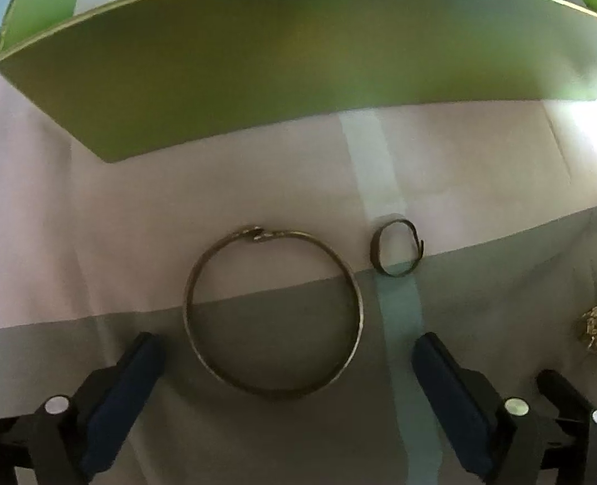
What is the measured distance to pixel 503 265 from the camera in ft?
0.403

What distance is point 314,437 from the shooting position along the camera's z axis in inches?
4.26

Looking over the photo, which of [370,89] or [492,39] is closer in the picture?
[492,39]

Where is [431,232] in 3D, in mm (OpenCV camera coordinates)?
(50, -4, 122)

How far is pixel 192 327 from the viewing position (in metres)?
0.111

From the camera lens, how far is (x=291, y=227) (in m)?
0.119

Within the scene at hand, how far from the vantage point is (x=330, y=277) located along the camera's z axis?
0.117 meters

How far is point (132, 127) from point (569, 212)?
0.192m

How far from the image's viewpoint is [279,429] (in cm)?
10.8

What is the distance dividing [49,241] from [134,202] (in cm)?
4.1

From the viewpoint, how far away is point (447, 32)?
8.1 cm

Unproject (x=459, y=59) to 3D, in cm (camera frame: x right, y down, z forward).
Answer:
(5.7, -6.3, 9.8)

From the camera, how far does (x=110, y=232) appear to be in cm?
11.3

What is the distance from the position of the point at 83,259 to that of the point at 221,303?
5.6 centimetres

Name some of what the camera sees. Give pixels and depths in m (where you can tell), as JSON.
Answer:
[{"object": "green box", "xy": [313, 72], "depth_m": 0.095}, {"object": "thin metal bangle", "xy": [273, 312]}, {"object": "small dark ring", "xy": [396, 253]}]

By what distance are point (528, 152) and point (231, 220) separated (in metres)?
0.138

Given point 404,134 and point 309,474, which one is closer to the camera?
point 309,474

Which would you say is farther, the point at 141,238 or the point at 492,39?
the point at 141,238
